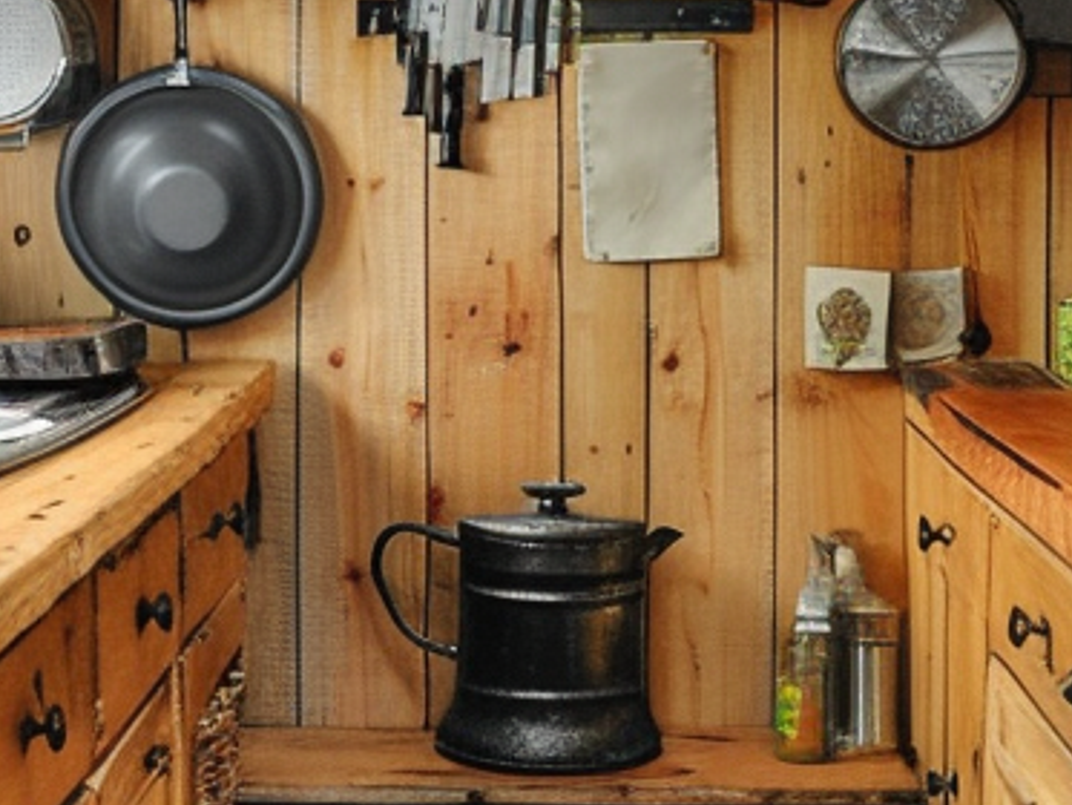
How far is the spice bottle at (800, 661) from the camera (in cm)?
334.8
